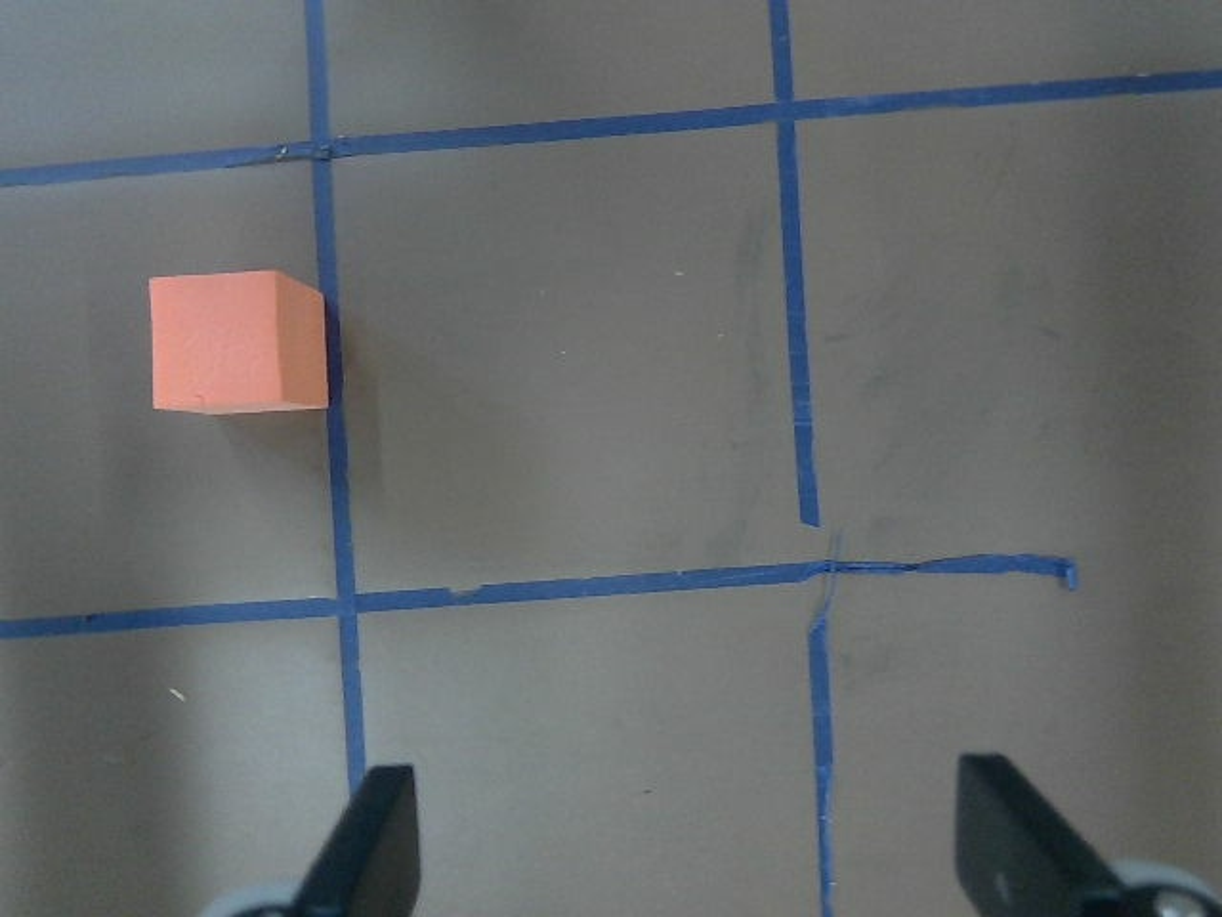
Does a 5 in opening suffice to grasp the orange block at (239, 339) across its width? Yes.
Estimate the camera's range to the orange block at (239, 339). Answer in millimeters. 408 mm.
